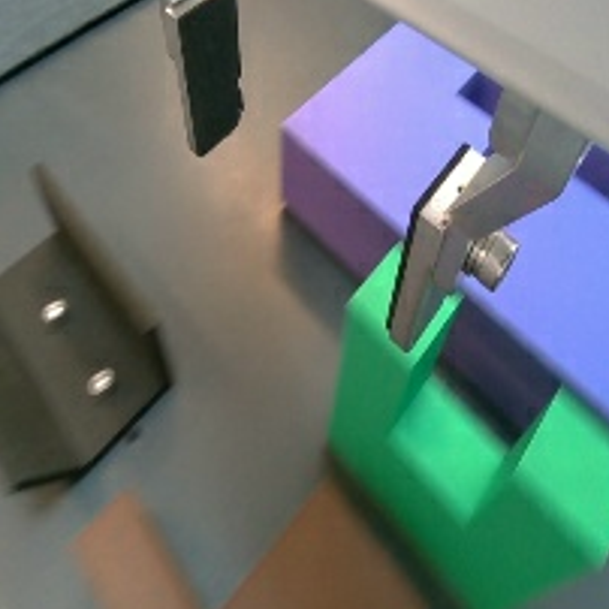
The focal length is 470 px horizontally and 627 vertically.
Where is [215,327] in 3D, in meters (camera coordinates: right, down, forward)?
(-0.055, 0.010, 0.287)

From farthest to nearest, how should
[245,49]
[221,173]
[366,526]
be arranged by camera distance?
1. [245,49]
2. [221,173]
3. [366,526]

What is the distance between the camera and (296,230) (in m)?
0.324

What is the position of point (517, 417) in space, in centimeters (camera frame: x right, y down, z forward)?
(11.6, 4.7, 26.2)

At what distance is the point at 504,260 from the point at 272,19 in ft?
1.225

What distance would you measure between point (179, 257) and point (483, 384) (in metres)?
0.196

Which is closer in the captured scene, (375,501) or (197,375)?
(375,501)

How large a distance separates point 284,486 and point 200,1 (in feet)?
0.592

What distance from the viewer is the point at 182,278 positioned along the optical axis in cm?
30.1

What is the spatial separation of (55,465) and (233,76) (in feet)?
0.555

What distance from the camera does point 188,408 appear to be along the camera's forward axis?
26.2 centimetres

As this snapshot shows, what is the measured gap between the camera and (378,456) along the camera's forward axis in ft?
0.728

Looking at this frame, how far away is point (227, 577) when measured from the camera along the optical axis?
0.741 ft

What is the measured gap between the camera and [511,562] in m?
0.181

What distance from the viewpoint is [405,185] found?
0.889ft

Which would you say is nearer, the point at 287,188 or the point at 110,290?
the point at 110,290

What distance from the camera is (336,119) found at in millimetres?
292

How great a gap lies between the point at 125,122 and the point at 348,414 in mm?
259

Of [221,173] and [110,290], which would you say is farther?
[221,173]

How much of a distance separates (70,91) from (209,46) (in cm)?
29.9

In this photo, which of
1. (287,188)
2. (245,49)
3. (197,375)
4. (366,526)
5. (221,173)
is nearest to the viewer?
(366,526)

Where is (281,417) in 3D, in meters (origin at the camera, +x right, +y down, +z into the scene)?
(-0.013, 0.048, 0.264)

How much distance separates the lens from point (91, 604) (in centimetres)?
21.6
